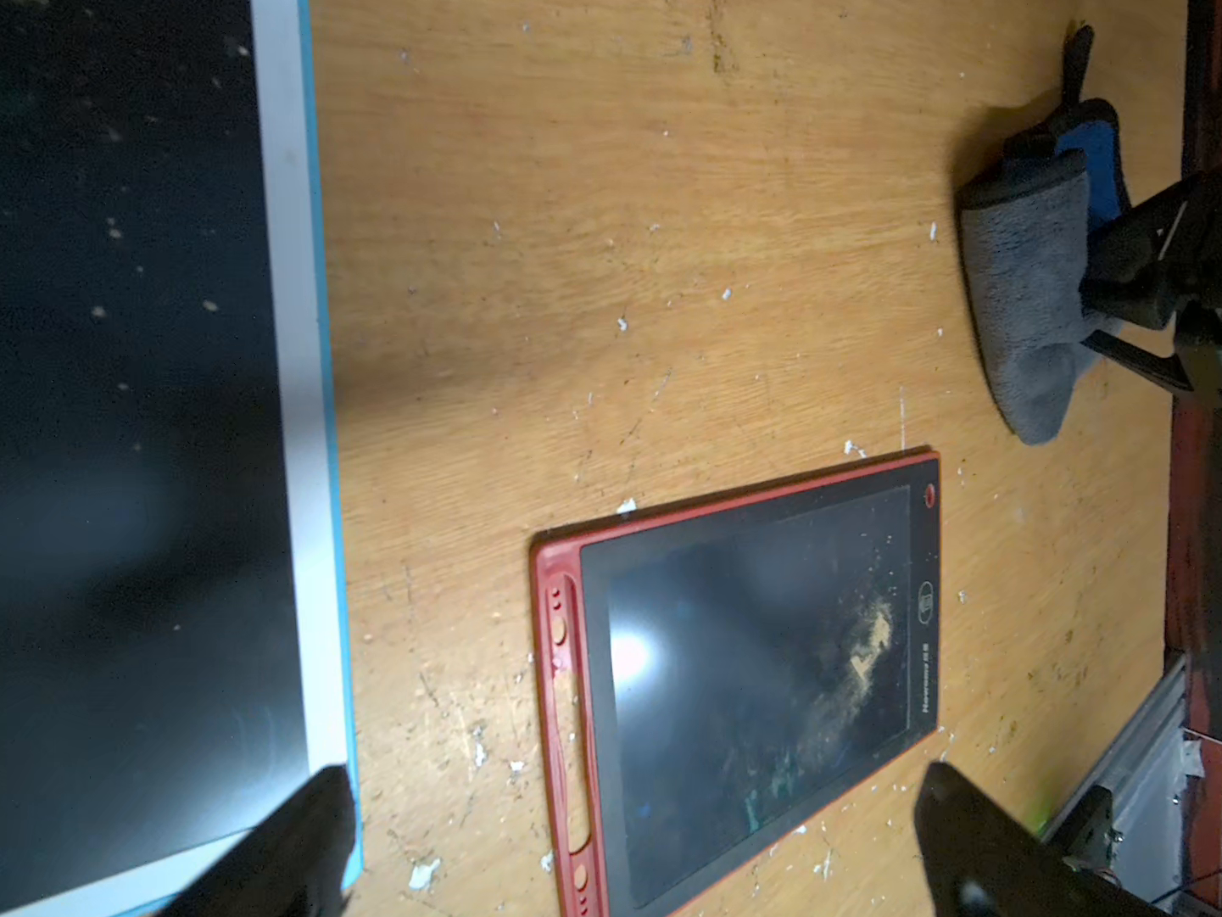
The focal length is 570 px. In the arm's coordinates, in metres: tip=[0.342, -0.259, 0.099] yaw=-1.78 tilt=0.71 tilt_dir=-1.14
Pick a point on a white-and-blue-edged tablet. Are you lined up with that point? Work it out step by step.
White-and-blue-edged tablet: at (300, 394)
Going straight down, the gripper lands at: (454, 636)
Offset right in the image ≈ -0.037 m
Offset up in the image ≈ 0.063 m
Image right, in the arm's axes = (cos(yaw), sin(yaw)) = (cos(-1.78), sin(-1.78)) = (-0.208, -0.978)
Image up, in the arm's axes = (-sin(yaw), cos(yaw)) = (0.978, -0.208)
Move = offset right × image right + offset up × image up = -0.037 × (-0.208, -0.978) + 0.063 × (0.978, -0.208) = (0.069, 0.023) m
New position = tip + move = (0.342, -0.259) + (0.069, 0.023) = (0.411, -0.236) m
Length of the move = √(0.069² + 0.023²) = 0.073 m
Lined up (within 0.02 m)? 0.073 ≥ 0.02, so no
